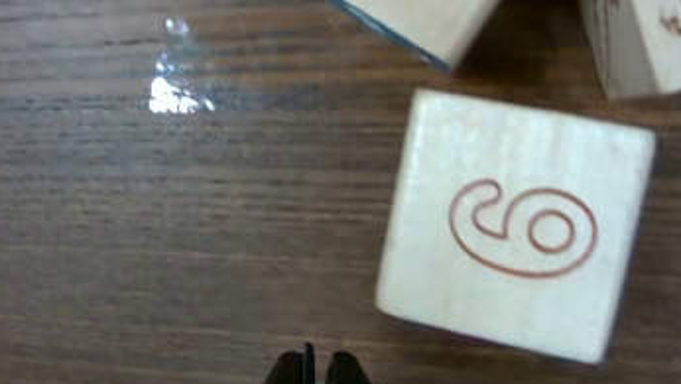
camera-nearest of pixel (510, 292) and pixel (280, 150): Pixel (510, 292).
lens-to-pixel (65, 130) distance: 4.9 inches.
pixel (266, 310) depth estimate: 4.8 inches.
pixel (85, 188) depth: 4.9 inches.
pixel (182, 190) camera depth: 4.8 inches.
